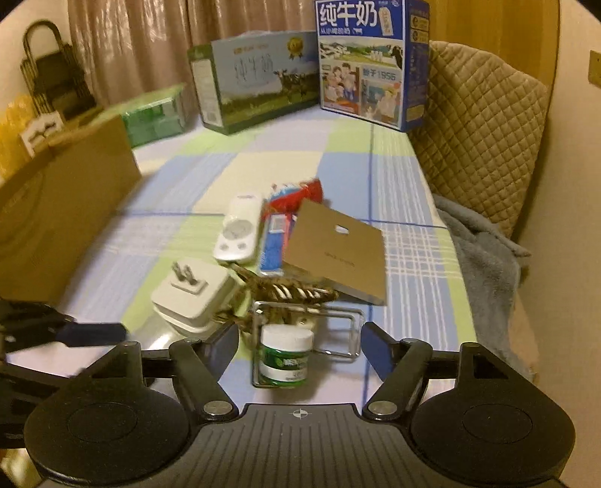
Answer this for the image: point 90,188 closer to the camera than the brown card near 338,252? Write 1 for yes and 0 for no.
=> 0
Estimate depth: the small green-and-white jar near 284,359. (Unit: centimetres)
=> about 13.7 centimetres
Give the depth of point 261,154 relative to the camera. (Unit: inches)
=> about 17.3 inches
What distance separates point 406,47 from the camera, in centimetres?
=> about 35.8 centimetres
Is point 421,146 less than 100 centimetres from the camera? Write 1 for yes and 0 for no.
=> 1
